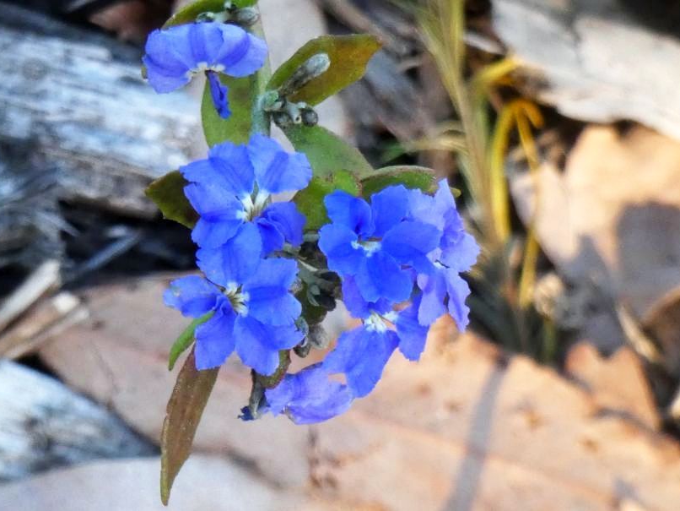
* **the blue flower @ (445, 258) length (cm):** 1.9
* **the hairy leaf @ (182, 419) depth from viewpoint (cm):** 17.3
* **the hairy leaf @ (182, 419) longest dimension (cm):** 1.9
